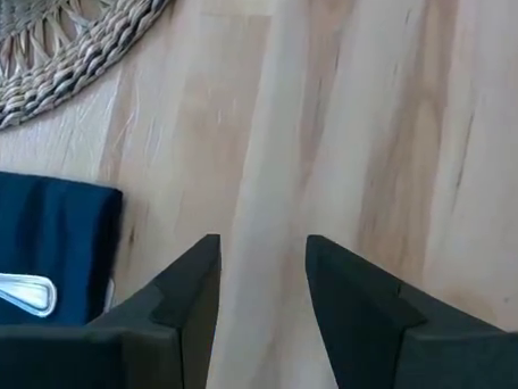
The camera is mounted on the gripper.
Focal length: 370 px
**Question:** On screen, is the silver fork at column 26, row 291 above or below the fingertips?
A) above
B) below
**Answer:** B

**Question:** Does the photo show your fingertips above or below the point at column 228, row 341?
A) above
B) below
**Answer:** A

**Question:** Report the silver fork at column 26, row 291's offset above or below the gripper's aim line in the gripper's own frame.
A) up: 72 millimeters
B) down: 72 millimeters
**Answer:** B

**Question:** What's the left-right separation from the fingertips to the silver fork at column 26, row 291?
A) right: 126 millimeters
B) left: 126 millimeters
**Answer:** B

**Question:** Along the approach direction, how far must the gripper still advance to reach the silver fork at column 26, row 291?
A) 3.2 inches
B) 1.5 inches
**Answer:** A

